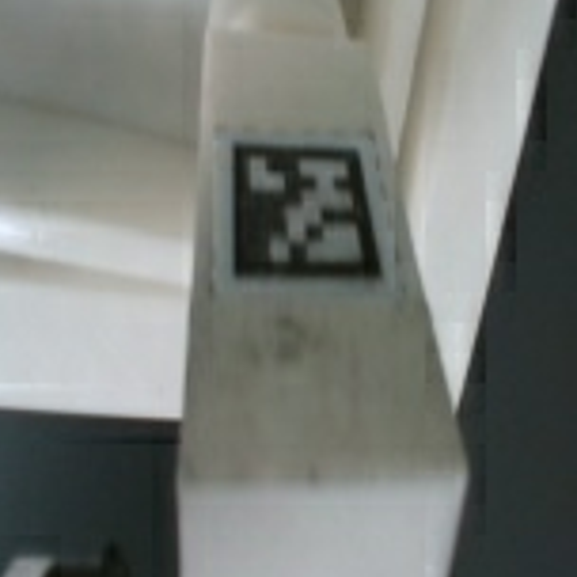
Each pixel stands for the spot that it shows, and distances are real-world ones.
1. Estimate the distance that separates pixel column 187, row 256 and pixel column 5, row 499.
Around 9.5 cm.
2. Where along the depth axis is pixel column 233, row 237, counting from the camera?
Around 7.9 cm.
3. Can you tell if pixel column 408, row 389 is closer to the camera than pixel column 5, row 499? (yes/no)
Yes.
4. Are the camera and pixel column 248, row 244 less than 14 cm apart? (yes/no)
Yes.
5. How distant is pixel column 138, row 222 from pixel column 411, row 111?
Around 6.0 cm.
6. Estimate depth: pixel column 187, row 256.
Around 13.2 cm.
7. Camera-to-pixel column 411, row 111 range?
Around 13.1 cm.
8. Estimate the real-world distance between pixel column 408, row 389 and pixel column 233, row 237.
Around 2.6 cm.
